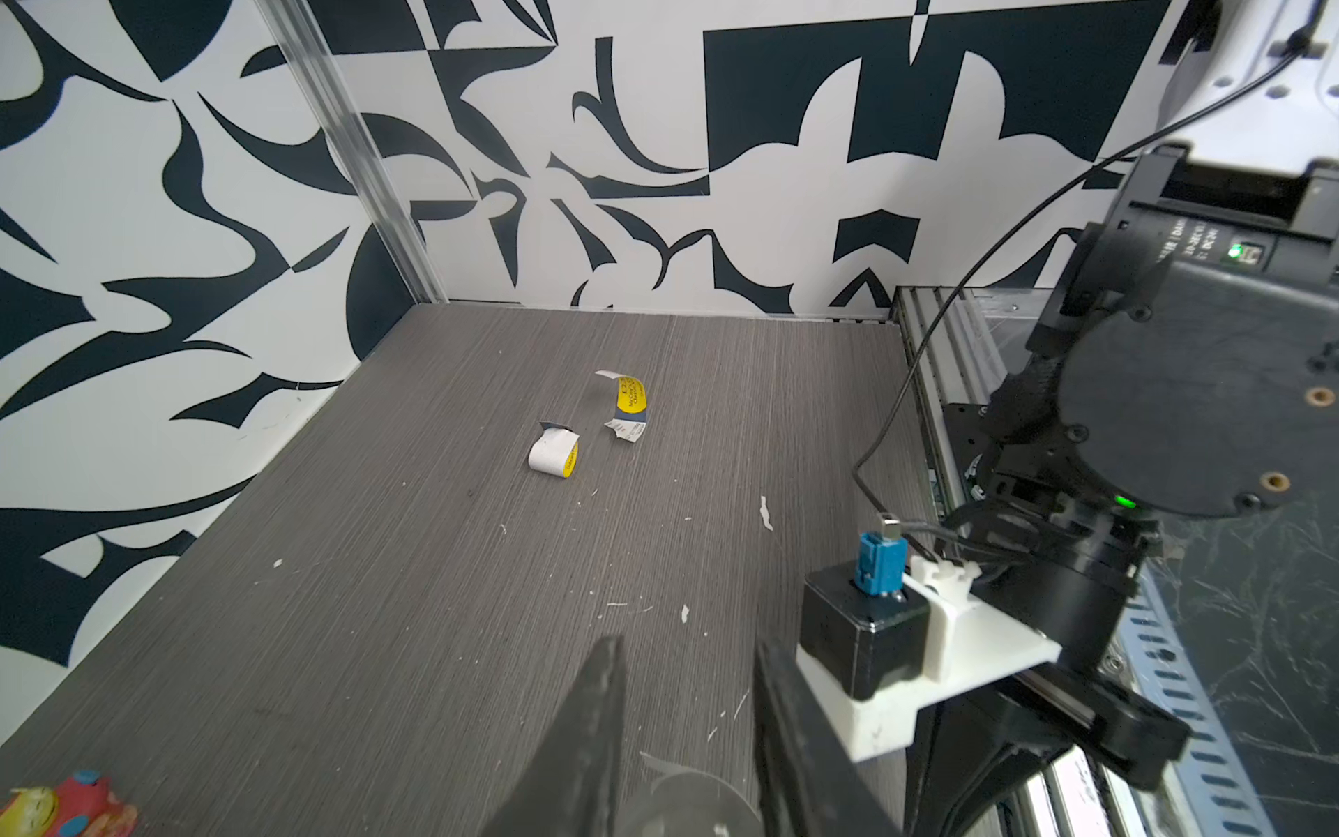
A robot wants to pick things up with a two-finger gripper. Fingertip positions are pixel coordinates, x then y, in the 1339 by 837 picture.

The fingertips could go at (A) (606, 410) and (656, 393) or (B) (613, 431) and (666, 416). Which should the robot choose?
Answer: A

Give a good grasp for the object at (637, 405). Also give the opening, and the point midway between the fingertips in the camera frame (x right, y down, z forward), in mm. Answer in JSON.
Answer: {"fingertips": [[608, 395], [657, 405]], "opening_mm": 61, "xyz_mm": [-57, -2, 541]}

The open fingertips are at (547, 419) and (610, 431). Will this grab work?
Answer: No

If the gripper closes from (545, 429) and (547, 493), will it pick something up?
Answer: Yes

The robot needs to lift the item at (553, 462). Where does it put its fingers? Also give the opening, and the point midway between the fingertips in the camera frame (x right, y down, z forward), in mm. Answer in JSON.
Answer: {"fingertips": [[523, 460], [582, 476]], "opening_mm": 70, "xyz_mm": [-134, 64, 483]}

